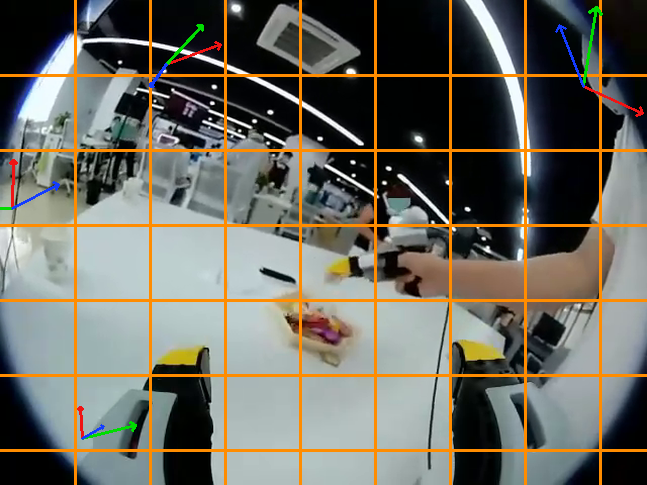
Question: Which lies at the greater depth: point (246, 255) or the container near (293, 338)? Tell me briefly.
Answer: I'd go with point (246, 255).

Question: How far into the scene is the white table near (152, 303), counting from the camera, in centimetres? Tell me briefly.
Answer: About 27.4 cm.

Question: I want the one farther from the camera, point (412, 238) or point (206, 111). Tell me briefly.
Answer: The farther one is point (206, 111).

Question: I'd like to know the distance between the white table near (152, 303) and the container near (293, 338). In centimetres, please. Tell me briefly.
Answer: About 27.4 cm apart.

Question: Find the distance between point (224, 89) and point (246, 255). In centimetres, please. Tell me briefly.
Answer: I'd say 523.7 cm.

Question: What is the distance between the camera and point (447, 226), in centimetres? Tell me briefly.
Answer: Point (447, 226) sits about 496.9 cm away.

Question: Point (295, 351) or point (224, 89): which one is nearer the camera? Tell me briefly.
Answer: Point (295, 351) is the nearer one.

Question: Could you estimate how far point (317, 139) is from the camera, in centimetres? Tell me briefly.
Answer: The depth is 522.8 cm.

